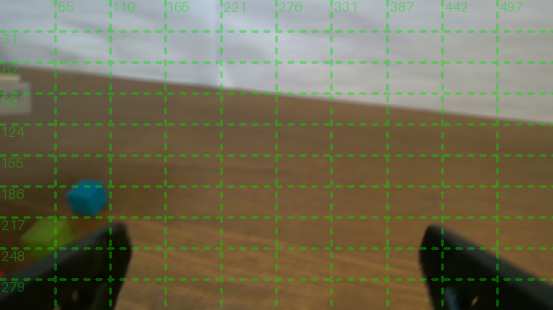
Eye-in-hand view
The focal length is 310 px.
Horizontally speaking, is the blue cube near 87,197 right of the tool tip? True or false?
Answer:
False
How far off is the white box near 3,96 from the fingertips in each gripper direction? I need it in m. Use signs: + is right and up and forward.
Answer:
-0.198, +0.002, +0.132
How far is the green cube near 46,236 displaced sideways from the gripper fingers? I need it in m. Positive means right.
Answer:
-0.206
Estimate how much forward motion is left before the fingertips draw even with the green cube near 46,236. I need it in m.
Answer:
0.123
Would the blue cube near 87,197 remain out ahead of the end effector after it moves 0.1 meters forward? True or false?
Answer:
True
